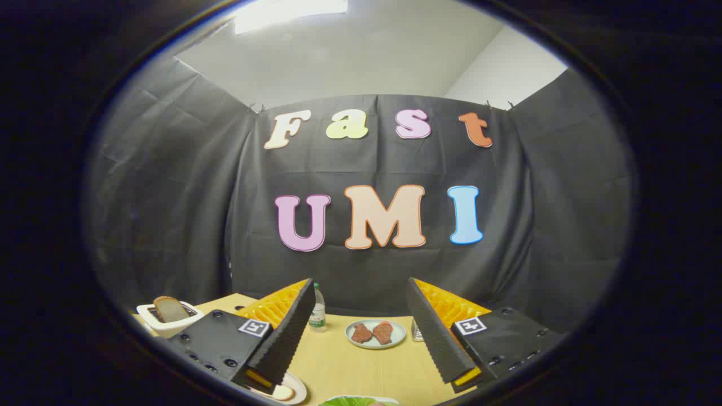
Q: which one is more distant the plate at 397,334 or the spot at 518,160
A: That's the spot at 518,160.
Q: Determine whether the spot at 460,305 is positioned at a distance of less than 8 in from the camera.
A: yes
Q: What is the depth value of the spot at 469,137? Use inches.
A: I'd say 33.2 in.
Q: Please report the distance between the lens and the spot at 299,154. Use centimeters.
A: Maybe 88.8 cm.
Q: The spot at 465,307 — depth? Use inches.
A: The spot at 465,307 sits about 3.4 in away.
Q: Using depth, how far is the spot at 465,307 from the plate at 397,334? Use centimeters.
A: The distance is about 56.8 cm.
